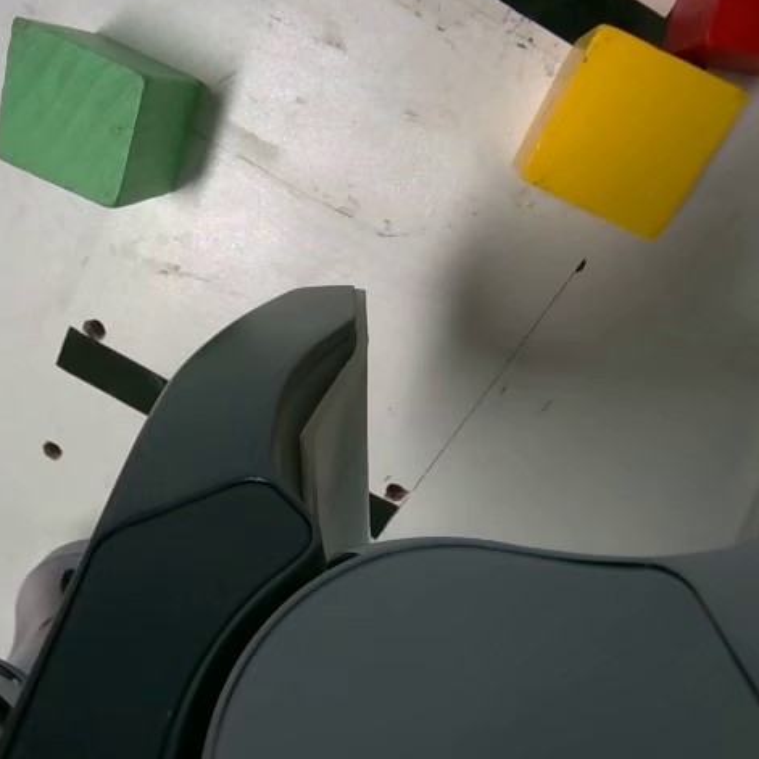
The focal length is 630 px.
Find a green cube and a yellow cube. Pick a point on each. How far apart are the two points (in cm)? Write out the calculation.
Green cube: pixel (95, 113), depth: about 17.6 cm
Yellow cube: pixel (630, 129), depth: about 15.6 cm
Gap across the image: about 14.2 cm
Depth gap = 17.6 - 15.6 = 2.0 cm
Total distance = sqrt(gap across the image^2 + depth gap^2) = sqrt(14.2^2 + 2.0^2) = 14.3 cm
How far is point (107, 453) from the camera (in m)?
0.271
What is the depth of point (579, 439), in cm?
23.1
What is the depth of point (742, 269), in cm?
19.9
